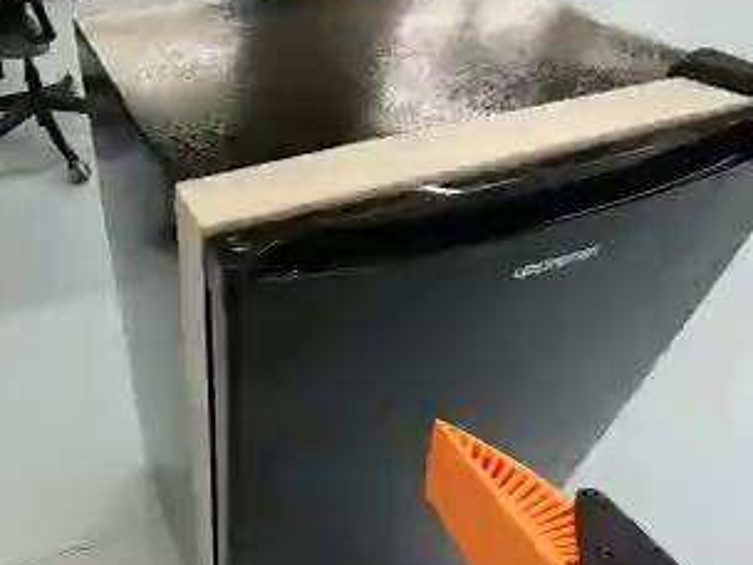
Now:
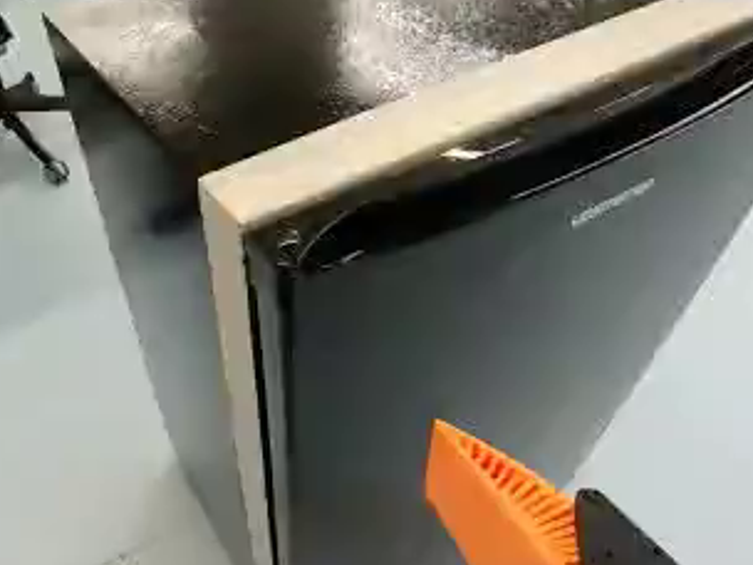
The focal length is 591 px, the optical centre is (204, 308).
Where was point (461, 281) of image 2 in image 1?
[407, 312]
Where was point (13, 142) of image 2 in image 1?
[42, 138]
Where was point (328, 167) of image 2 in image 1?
[295, 190]
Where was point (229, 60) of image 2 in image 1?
[232, 88]
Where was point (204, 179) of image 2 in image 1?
[180, 185]
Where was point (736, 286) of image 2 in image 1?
[724, 376]
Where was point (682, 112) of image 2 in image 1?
[634, 188]
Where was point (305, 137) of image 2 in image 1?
[281, 161]
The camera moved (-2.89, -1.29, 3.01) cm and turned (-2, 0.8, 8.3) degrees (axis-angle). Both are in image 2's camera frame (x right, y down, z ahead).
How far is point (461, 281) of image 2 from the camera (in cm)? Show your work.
In image 1: (407, 312)
Lens distortion: small
With the camera's turn undone = (407, 312) rotated by (2, -0.8, -8.3) degrees = (395, 263)
Shift in x = 395 - 461 = -66 px
Pixels from centre = 395 - 204 = 191 px
Depth = (focal length * move right - pixels from centre * move ahead) / shift = (591 * (-2.89) - 191 * 3.01) / (-66) = (-1707.99 - 574.91) / (-66) = -2282.9 / (-66) = 34.6 cm
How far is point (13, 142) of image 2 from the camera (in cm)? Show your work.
In image 1: (42, 138)
Lens distortion: small
With the camera's turn undone = (42, 138) rotated by (2, -0.8, -8.3) degrees = (7, 141)
Shift in x = 7 - 13 = -6 px, too small to triangulate
Depth by eye ≈ 195.7 cm
